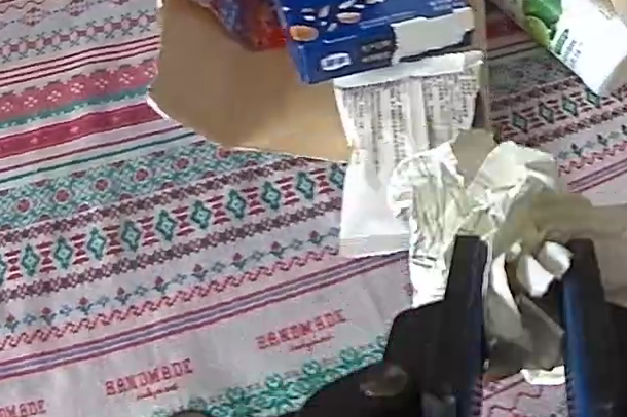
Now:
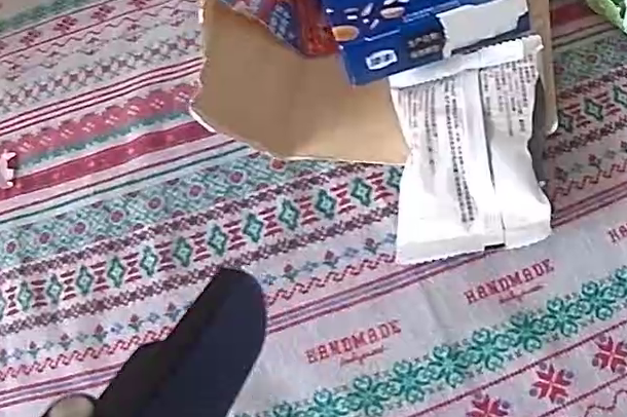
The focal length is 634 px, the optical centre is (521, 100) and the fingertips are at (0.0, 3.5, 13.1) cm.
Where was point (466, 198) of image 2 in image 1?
[407, 198]
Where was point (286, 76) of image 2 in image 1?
[232, 67]
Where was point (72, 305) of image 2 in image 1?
[18, 285]
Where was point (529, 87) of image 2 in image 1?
[470, 99]
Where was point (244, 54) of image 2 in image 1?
[195, 42]
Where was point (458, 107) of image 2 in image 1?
[404, 112]
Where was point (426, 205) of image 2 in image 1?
[370, 203]
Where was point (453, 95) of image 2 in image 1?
[399, 100]
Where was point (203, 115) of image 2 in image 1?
[156, 100]
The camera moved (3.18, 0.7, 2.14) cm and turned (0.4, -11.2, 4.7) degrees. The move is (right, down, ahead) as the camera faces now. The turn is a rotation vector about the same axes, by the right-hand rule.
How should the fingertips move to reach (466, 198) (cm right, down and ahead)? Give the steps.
In image 1: (407, 198)
Lens distortion: small
Without the rotation = (407, 198) rotated by (-0.4, 11.2, -4.7) degrees = (540, 205)
Shift in x = 540 - 466 = 74 px
Pixels from centre = 540 - 521 = 19 px
Depth = (focal length * move right - pixels from centre * move ahead) / shift = (634 * 3.18 - 19 * 2.14) / 74 = (2016.12 - 40.66) / 74 = 1975.46 / 74 = 26.7 cm
Right of the camera = (x - centre x) * depth / focal length = (466 - 521) * 26.7 / 634 = -2.3 cm
Down from the camera = (y - centre y) * depth / focal length = (198 - 100) * 26.7 / 634 = 4.1 cm
Offset = (right, down, depth) - fingertips = (-2.3, 4.1, 26.7) - (0.0, 3.5, 13.1) = (-2.3, 0.6, 13.6) cm
Between the fingers? no
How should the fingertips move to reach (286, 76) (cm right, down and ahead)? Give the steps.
In image 1: (232, 67)
Lens distortion: too large to triangulate
Depth by eye ≈ 31.3 cm
Right of the camera ≈ -12.2 cm
Down from the camera ≈ -1.2 cm
Offset = (right, down, depth) - fingertips = (-12.2, -1.2, 31.3) - (0.0, 3.5, 13.1) = (-12.2, -4.7, 18.2) cm
Between the fingers? no
